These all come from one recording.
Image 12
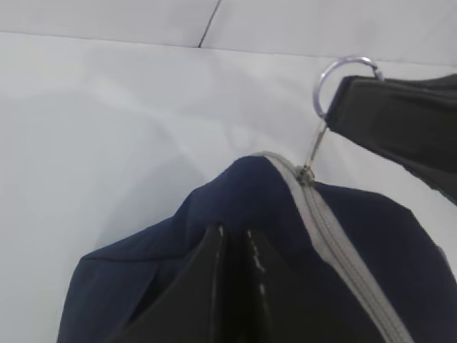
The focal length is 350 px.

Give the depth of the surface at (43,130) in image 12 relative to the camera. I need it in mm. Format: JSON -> {"result_mm": 339}
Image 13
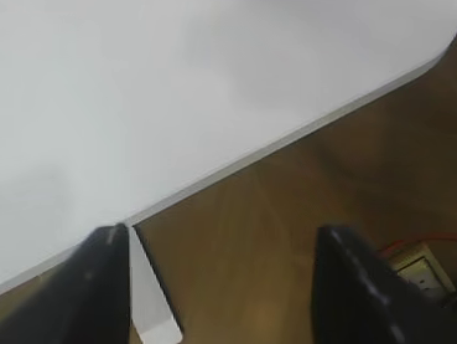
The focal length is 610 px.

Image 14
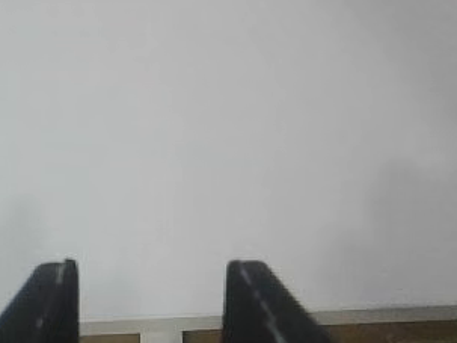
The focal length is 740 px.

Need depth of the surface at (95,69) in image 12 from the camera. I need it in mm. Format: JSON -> {"result_mm": 396}
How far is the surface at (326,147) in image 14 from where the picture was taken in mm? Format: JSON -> {"result_mm": 390}
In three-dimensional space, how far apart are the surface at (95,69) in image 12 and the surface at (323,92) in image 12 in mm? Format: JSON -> {"result_mm": 325}
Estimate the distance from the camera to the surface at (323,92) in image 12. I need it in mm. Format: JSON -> {"result_mm": 537}
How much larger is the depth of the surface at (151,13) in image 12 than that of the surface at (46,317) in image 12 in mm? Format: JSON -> {"result_mm": 135}
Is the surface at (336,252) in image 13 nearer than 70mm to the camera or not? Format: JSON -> {"result": false}
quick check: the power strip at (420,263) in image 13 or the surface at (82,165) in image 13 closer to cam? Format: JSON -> {"result": "surface at (82,165) in image 13"}
